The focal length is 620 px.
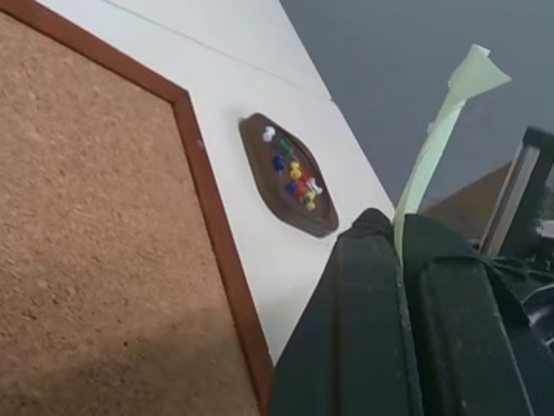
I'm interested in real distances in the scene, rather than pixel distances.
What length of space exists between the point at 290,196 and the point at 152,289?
0.558 feet

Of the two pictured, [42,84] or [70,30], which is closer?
[42,84]

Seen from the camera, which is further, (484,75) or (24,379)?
(24,379)

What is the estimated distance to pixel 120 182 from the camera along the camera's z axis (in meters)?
0.262

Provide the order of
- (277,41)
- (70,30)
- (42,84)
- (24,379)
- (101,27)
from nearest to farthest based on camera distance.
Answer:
(24,379), (42,84), (70,30), (101,27), (277,41)

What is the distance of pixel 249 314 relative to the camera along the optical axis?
0.947 feet

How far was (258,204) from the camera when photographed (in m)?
0.395

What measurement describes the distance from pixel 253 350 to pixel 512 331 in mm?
220

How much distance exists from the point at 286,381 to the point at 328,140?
0.574 metres

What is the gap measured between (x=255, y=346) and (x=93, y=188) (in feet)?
0.325

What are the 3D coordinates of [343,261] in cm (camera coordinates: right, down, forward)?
(0.9, 0.7, 7.7)

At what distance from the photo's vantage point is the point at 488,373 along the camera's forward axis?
5.8cm

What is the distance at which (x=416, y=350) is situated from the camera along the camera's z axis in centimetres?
6.4

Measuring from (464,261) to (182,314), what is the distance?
0.189 m

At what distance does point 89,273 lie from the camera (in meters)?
0.219

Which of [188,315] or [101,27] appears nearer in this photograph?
[188,315]

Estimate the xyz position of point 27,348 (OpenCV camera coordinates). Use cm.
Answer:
(-7.0, 4.0, 18.2)

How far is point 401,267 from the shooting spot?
7.5 centimetres

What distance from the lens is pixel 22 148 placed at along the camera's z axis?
0.223 metres

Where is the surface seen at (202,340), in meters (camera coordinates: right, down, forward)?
(-0.029, 0.053, 0.252)

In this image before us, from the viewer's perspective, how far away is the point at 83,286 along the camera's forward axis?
0.700 feet

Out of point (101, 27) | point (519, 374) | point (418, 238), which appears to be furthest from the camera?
point (101, 27)
